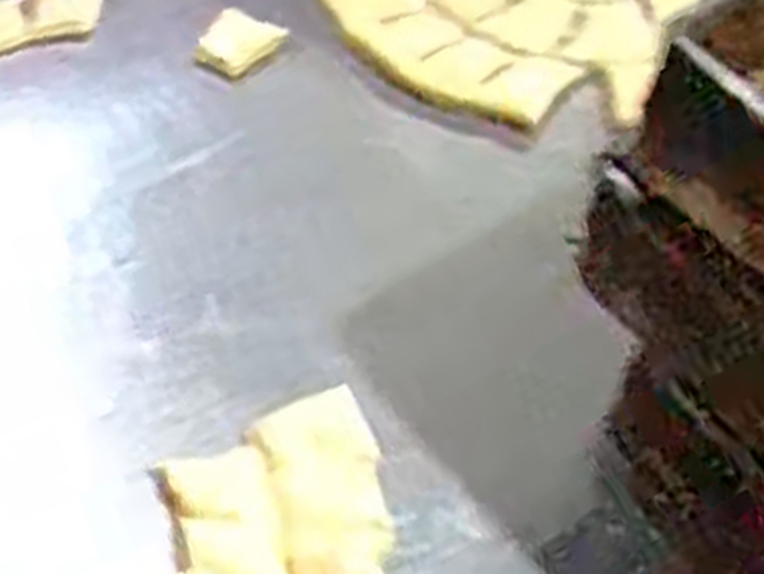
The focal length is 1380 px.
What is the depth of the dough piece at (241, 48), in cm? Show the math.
Edge pixels: (207, 27), (274, 53)
Physical size ≈ 4.2 cm
Size in pixels = √((274 − 207)² + (53 − 27)²) = 72 px
Distance = focal length × physical size / size in pixels = 1380 × 4.2 / 72 = 80.5 cm
